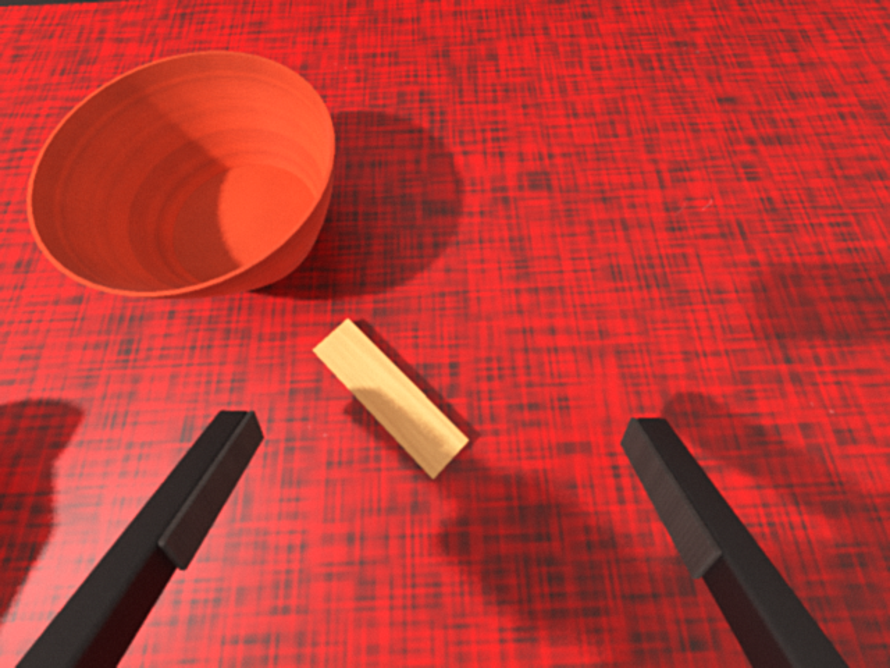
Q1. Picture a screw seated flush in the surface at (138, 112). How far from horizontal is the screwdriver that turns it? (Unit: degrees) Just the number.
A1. 23

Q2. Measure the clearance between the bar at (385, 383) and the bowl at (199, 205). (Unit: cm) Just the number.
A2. 2.8

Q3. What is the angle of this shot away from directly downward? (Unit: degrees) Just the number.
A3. 17

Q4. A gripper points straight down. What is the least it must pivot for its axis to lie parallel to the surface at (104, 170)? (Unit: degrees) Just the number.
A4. 25

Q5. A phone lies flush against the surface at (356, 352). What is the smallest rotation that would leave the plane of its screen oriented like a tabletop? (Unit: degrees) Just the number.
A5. 0

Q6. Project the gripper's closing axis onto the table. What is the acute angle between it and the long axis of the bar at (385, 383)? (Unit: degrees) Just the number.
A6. 43

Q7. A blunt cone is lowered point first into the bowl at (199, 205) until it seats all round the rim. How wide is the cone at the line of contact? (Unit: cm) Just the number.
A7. 9.5

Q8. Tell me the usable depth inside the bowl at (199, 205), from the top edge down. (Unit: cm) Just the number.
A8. 3.5

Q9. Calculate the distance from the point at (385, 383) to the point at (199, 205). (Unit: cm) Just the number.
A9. 11.5

